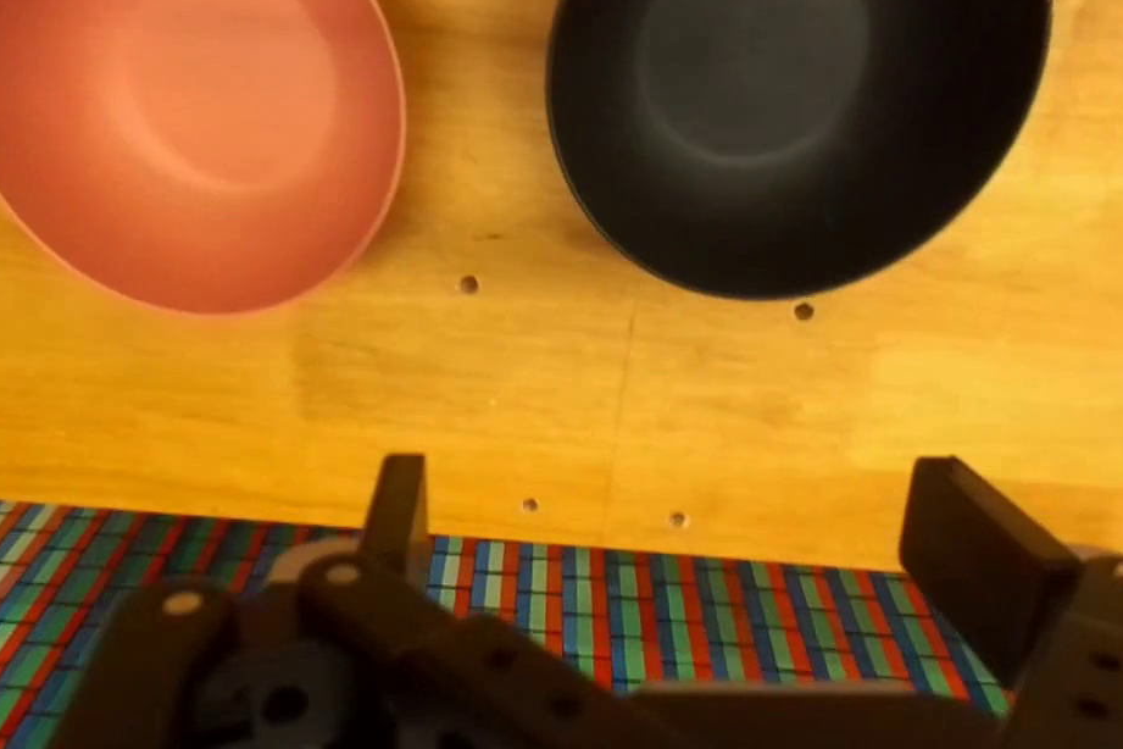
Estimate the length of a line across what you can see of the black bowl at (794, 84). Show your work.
True size ~ 16.9 cm
Opposite edges: (550, 123), (1021, 123)
Size in pixels = 1021 - 550 = 471 px
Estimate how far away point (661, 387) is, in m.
0.454
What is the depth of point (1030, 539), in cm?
12.7
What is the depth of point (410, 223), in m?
0.417
